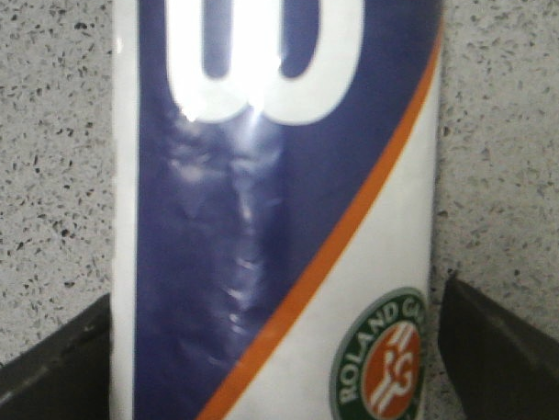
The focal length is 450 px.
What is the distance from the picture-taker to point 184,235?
2.99 inches

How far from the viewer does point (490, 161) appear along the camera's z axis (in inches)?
5.62

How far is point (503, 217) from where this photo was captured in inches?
5.68

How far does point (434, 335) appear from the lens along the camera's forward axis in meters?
0.15

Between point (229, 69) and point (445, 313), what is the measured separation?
0.08 meters

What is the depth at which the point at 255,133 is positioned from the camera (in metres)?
0.07

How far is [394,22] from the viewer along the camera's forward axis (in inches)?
3.01

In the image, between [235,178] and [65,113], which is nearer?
[235,178]

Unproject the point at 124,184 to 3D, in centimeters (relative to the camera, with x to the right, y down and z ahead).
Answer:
(-2.8, -0.5, 8.1)

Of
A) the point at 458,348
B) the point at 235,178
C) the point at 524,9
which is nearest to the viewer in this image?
the point at 235,178

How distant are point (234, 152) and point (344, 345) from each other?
0.04 meters

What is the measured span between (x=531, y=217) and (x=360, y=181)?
0.306 ft

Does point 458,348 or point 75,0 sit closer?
point 458,348

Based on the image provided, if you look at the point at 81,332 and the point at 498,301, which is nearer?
the point at 81,332

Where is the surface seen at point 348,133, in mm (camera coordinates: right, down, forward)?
(12, -13, 76)

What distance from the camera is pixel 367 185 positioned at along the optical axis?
78mm

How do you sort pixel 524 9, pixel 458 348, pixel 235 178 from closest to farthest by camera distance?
1. pixel 235 178
2. pixel 458 348
3. pixel 524 9

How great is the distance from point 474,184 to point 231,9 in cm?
10.3

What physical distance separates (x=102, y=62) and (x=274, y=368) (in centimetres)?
11.4

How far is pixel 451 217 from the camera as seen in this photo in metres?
0.14

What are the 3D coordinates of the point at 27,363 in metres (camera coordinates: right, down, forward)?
(-0.045, 0.027, 0.082)

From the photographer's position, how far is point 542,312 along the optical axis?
147 millimetres
